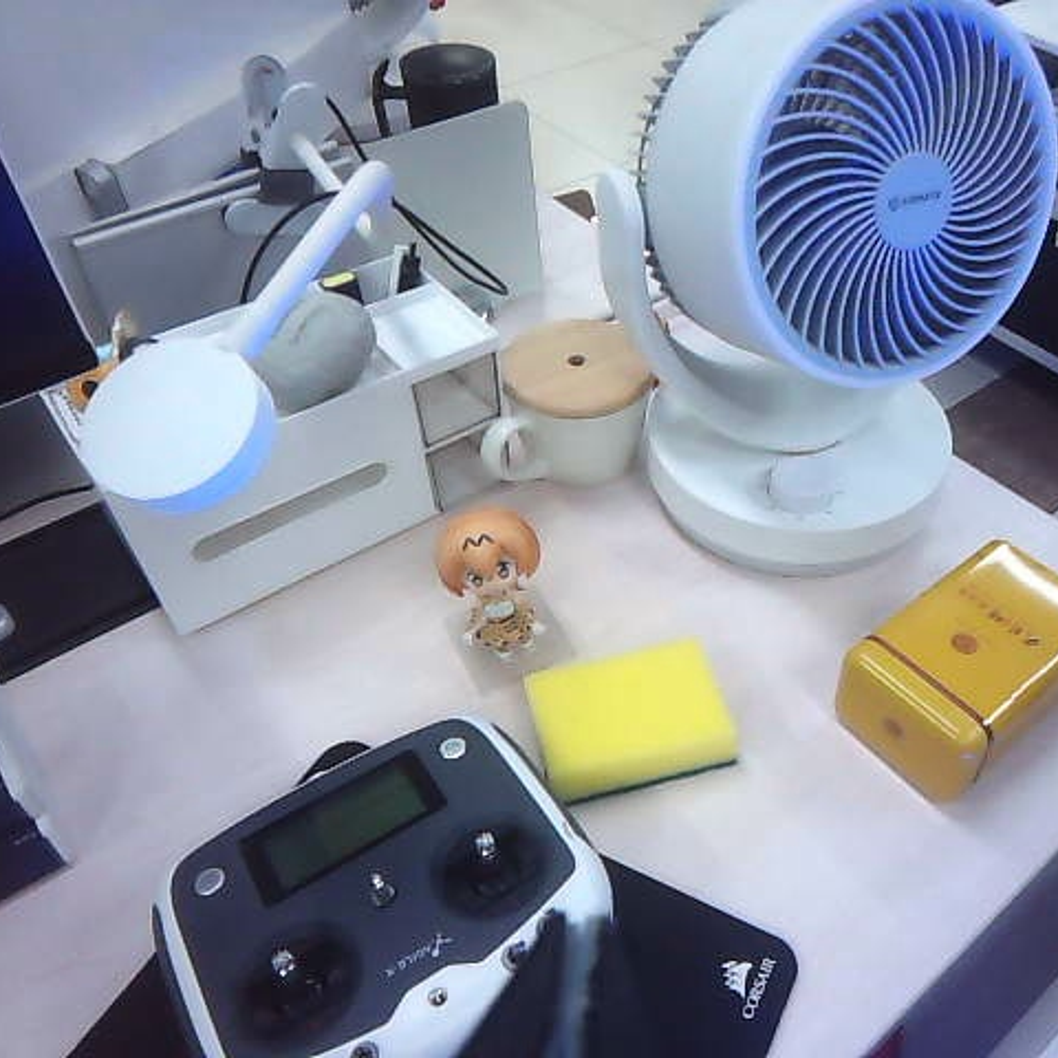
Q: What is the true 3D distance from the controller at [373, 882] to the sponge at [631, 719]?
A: 15.1 cm
